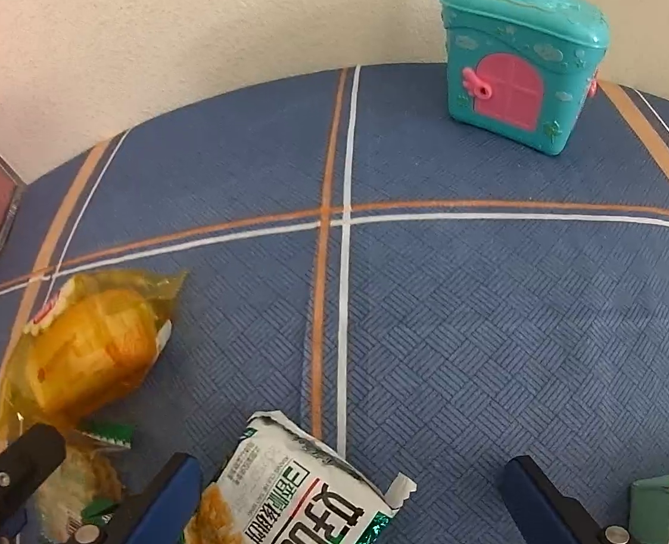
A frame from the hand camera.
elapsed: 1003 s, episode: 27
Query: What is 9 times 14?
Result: It's 126.
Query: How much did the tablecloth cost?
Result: I can't tell the tablecloth's price from a photo.
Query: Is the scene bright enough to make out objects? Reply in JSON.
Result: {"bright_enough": true}
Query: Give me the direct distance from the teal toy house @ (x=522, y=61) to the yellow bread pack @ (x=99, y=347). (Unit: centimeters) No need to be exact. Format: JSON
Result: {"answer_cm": 21}
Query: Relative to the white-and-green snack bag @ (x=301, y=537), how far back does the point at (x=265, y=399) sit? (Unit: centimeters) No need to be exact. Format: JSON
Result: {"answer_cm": 5}
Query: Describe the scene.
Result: A blue patterned cloth with orange and white stripes covers a surface with a curved edge, next to a pale wall. A teal container with a pink door stands near the far edge, while packaged snacks lie at the left and bottom. Dark gripper fingers show at the lower edge.
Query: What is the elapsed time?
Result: 1003 s
